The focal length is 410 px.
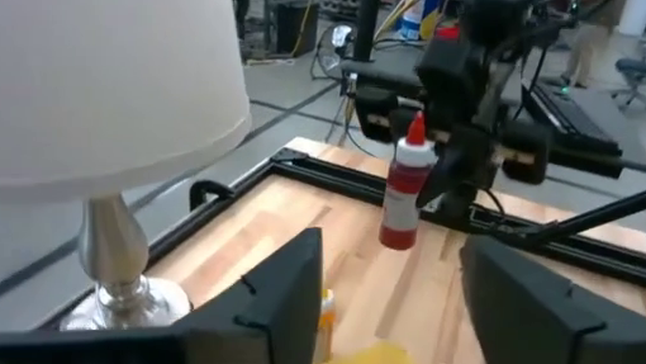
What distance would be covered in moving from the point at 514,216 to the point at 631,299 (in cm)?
21.6

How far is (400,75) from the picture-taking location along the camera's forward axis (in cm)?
99.6

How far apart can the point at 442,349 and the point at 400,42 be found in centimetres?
100.2

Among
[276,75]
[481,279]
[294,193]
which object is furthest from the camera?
[276,75]

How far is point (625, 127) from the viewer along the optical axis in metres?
0.97

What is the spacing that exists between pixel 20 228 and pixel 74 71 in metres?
2.18

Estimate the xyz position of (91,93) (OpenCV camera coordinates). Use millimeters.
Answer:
(-128, -50, 239)

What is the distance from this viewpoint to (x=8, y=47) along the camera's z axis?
21.9 centimetres

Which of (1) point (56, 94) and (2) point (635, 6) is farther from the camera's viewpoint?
(2) point (635, 6)

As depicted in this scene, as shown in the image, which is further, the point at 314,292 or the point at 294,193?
the point at 294,193

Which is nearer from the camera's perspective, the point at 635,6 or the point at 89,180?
the point at 89,180

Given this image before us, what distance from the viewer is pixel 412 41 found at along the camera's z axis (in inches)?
50.37

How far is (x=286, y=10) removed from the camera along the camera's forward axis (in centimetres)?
463.0

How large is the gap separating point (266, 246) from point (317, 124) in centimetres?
260.4

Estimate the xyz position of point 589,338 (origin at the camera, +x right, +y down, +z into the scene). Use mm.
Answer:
(38, 22, 55)

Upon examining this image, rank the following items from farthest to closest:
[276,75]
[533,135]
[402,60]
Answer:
[276,75] > [402,60] > [533,135]

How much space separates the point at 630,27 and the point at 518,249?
5619mm

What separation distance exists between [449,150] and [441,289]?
0.991 ft

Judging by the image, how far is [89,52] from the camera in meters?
0.23

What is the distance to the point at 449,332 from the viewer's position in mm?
516

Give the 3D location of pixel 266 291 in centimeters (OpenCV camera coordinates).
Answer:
(-0.9, 1.8, 7.0)

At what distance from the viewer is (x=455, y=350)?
0.49 m

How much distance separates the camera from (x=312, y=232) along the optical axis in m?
0.10
